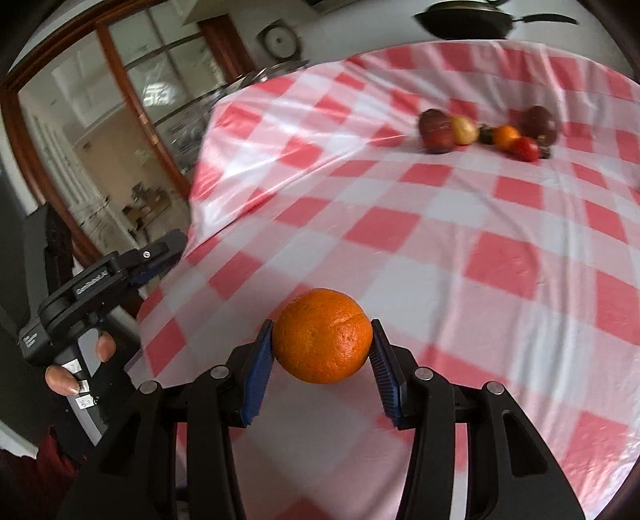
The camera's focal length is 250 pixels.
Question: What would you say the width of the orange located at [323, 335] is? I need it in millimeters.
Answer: about 44 mm

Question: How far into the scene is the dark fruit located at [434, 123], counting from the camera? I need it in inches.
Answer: about 10.2 in

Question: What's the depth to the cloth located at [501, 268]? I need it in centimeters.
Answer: about 14.2 cm

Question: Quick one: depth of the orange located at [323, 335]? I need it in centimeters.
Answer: about 9.9 cm

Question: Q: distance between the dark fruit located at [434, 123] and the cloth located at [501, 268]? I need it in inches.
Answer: about 8.7 in

